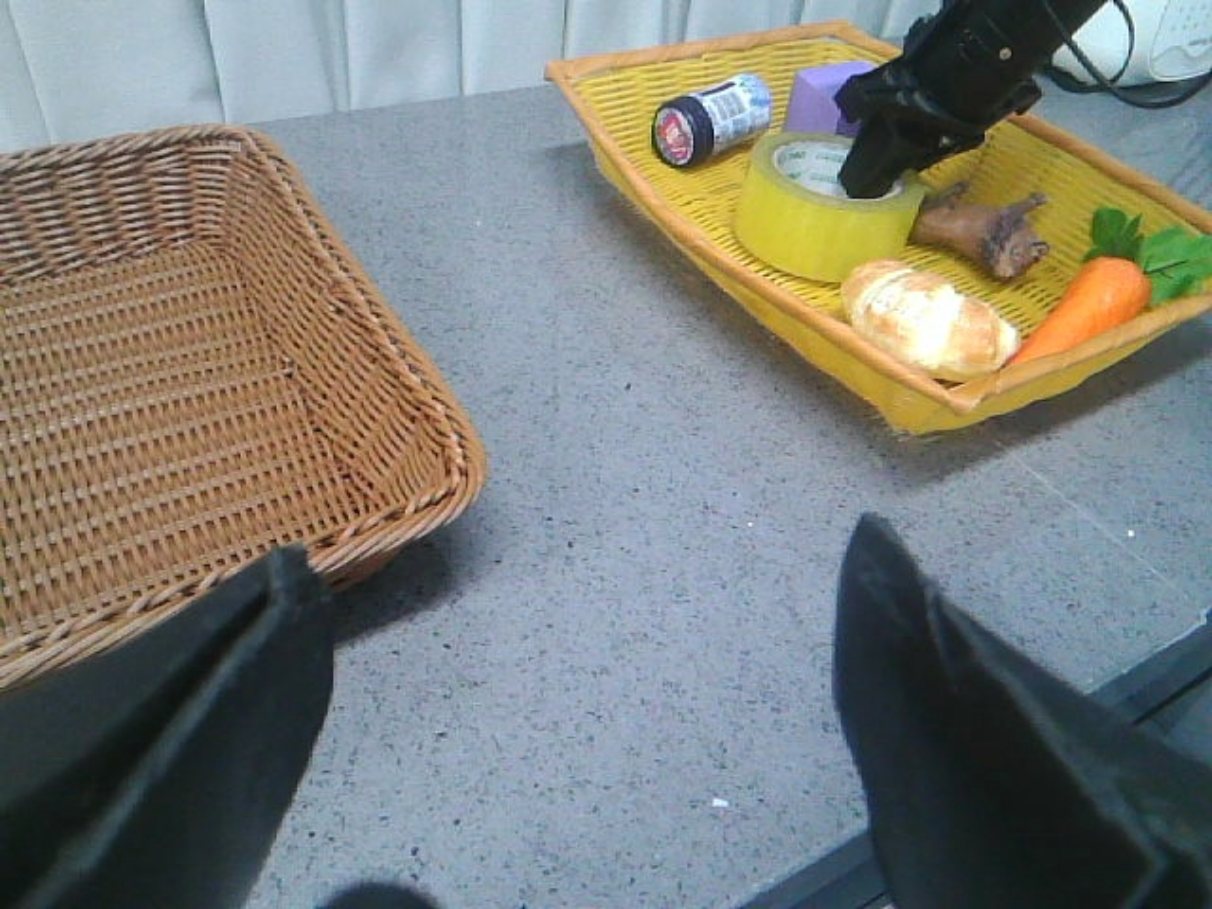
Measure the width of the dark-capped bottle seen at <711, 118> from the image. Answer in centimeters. Roughly 4.4 cm.
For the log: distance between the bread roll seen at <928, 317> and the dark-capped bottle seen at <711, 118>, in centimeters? Around 25.3 cm.
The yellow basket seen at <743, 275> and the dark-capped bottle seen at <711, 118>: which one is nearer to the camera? I'd say the yellow basket.
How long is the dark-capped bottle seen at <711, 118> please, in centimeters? Somewhere around 9.4 cm.
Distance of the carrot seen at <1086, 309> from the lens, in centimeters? 50.7 cm, roughly.
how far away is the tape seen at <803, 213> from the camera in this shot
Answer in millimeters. About 551 mm from the camera.
